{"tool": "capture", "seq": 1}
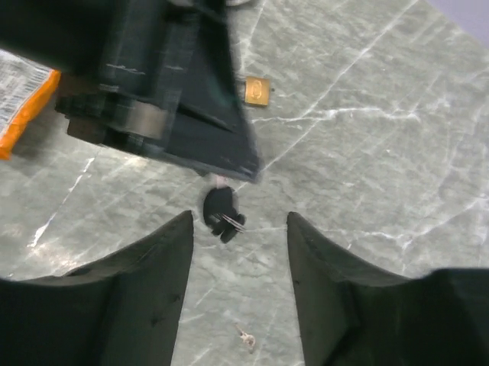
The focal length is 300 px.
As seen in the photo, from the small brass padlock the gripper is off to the left.
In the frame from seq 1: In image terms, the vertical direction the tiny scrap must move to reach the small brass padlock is up.
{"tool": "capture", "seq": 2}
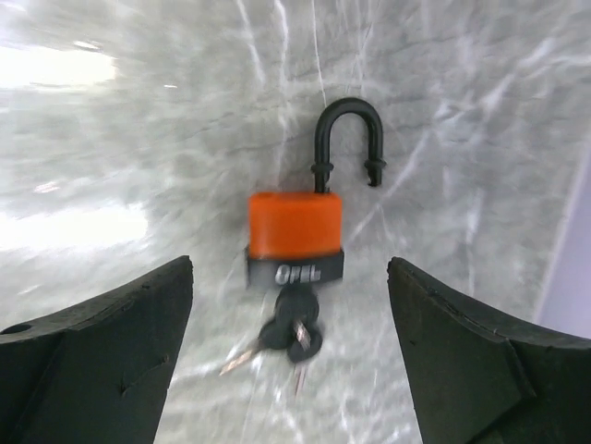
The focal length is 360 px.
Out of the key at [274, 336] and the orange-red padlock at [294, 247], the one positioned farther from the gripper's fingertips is the key.
